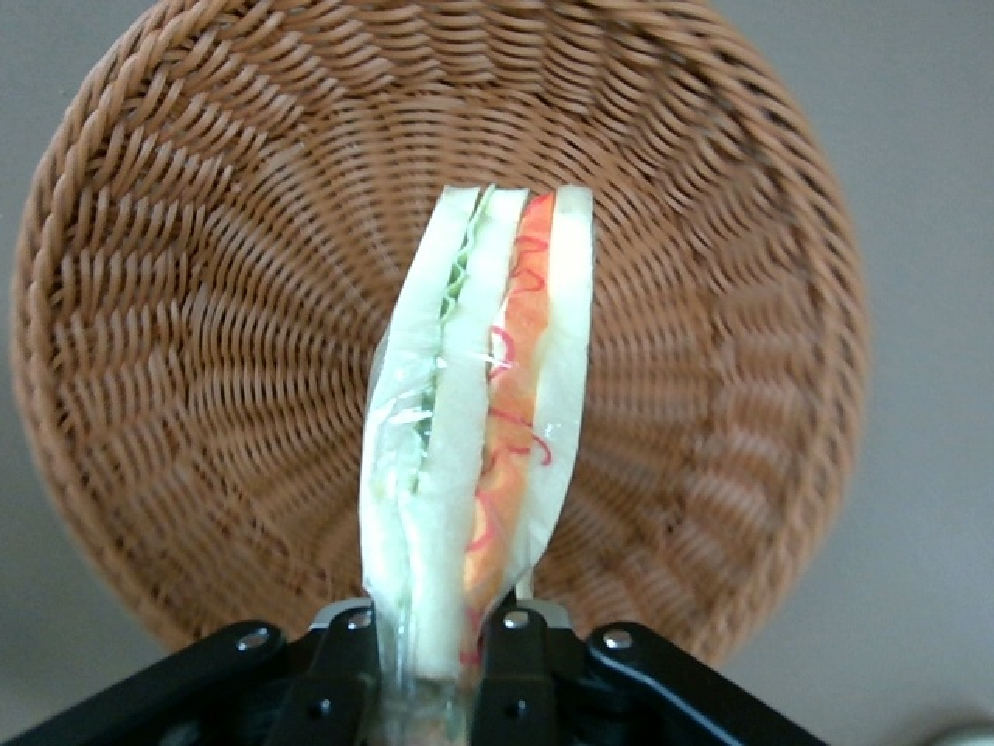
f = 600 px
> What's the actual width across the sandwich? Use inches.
1.9
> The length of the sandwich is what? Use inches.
4.6
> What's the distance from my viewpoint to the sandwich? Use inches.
5.1
